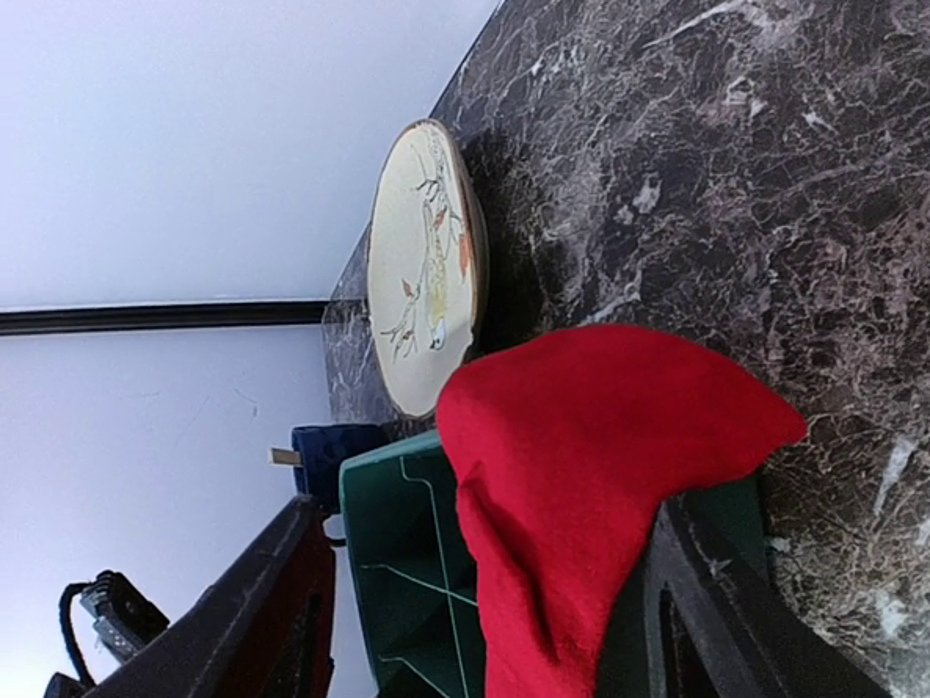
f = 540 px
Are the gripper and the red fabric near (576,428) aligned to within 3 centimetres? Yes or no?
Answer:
yes
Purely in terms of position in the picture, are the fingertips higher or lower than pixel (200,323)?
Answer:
lower
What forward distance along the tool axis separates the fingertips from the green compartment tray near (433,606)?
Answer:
about 10.3 centimetres
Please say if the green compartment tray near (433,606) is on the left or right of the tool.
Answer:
left
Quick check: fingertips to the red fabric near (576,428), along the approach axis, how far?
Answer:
about 3.0 centimetres
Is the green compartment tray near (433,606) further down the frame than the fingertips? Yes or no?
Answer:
yes
